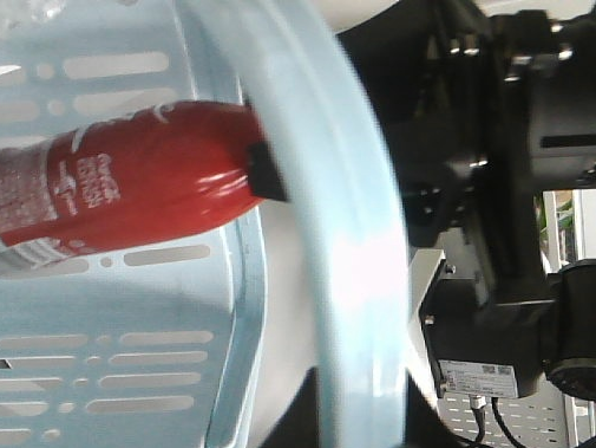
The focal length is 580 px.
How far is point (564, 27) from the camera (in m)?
0.200
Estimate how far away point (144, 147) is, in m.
0.173
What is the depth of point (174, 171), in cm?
17.4
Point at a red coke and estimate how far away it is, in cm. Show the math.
Location: (124, 190)
Opposite edges: (109, 120), (136, 247)
Span in pixels = √((136 − 109)² + (247 − 120)²) = 130 px
True span ≈ 4.3 cm
Depth = focal length × true span / span in pixels = 580 × 4.3 / 130 = 19.2 cm
